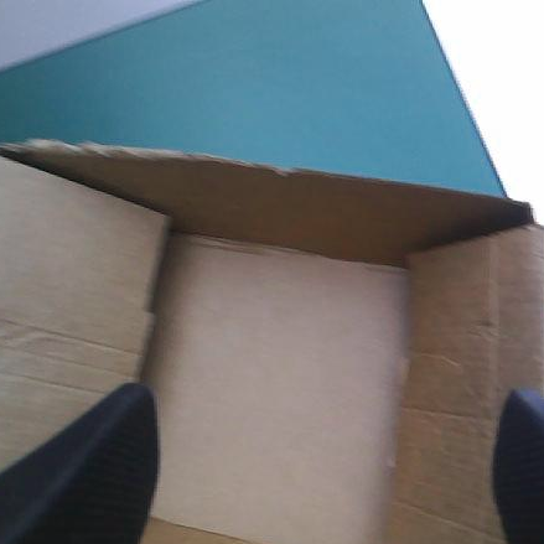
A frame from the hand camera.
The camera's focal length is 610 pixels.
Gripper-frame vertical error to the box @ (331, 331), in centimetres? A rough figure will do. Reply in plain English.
The up/down move of the end effector in its own frame that lines it up with the box @ (331, 331) is 9 cm down.
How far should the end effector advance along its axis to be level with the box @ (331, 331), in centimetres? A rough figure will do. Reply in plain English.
The forward offset of the box @ (331, 331) from the gripper's fingertips along the gripper's axis is 23 cm.
